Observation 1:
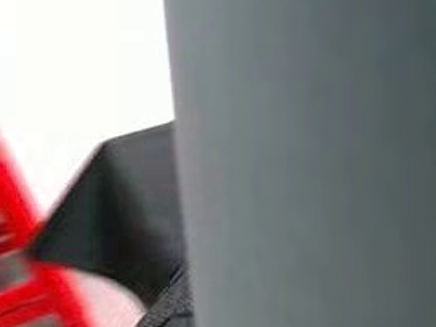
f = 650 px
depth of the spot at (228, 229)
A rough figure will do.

~6 cm

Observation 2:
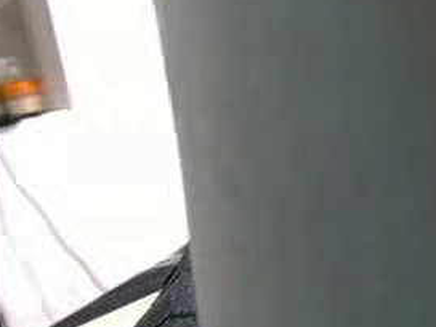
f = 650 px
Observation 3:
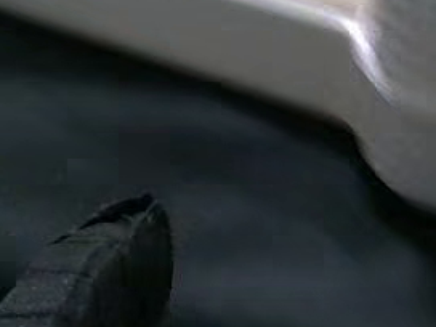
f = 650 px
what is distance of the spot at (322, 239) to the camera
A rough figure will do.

~16 cm

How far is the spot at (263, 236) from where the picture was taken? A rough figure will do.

~16 cm

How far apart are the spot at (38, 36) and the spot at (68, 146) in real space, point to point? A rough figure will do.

~6 cm

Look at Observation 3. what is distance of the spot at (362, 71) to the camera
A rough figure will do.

~14 cm

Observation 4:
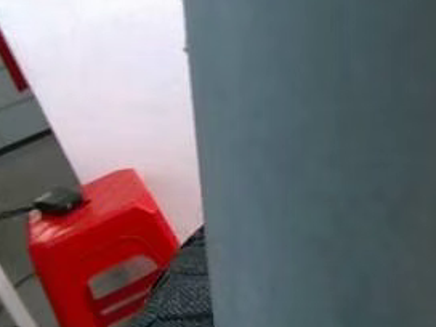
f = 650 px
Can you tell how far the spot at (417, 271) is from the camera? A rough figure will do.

~5 cm

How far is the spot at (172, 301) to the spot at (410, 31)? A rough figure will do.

~4 cm

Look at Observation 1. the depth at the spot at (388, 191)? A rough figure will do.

~4 cm

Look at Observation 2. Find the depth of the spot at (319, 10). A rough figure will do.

~4 cm

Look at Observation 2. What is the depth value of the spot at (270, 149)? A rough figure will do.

~5 cm

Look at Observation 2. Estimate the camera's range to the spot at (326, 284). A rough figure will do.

~5 cm

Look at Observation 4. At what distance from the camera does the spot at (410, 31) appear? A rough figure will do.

~4 cm

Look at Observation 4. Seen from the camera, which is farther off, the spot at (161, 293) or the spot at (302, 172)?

the spot at (161, 293)

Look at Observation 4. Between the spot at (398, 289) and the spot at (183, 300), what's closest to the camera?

the spot at (398, 289)

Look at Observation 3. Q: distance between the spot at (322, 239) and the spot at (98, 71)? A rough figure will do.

~10 cm

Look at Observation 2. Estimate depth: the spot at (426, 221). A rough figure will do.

~5 cm

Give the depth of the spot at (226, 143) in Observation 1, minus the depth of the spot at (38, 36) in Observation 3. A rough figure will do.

-18 cm

